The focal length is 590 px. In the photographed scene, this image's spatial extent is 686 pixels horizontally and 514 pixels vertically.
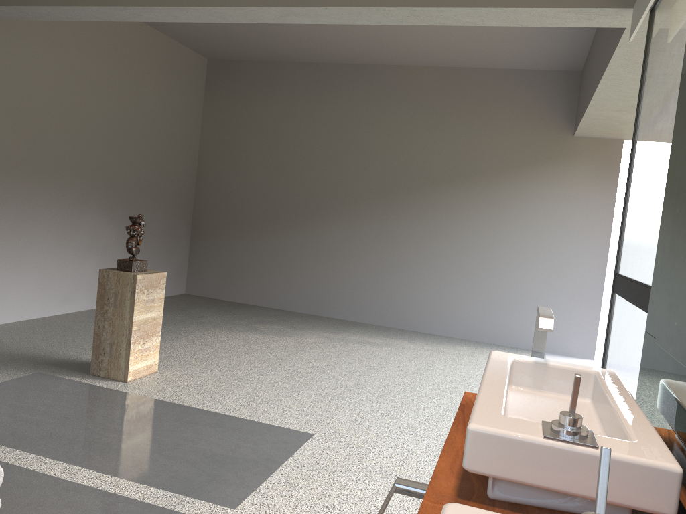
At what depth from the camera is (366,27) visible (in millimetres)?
5593

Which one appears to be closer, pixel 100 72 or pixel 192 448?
pixel 192 448

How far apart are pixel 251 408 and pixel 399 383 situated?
1354mm

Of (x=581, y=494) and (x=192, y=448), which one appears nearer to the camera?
(x=581, y=494)

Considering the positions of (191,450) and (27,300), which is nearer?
(191,450)

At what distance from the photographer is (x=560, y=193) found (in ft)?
20.7

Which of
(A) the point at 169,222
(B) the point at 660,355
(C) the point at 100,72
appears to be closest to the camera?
(B) the point at 660,355

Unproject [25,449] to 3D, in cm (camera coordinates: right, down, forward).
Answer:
(-144, 90, 269)

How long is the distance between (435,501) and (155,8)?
336 centimetres

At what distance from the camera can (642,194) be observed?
3727 millimetres

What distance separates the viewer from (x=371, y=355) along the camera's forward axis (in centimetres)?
534

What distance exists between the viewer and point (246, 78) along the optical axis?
734 centimetres

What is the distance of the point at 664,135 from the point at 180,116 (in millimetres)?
5380

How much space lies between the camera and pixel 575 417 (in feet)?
3.42

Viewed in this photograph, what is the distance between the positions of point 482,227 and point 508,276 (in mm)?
610

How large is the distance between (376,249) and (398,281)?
45cm

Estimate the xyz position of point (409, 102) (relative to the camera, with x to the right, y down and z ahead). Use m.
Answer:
(0.76, -1.69, 6.76)

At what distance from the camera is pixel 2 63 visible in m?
4.67

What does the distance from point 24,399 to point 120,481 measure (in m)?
1.19

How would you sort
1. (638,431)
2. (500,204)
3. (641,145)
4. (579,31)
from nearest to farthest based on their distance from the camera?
1. (638,431)
2. (641,145)
3. (579,31)
4. (500,204)

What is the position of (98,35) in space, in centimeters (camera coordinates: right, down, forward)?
(-232, -205, 564)

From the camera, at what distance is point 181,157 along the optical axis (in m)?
7.20

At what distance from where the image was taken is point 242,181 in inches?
291
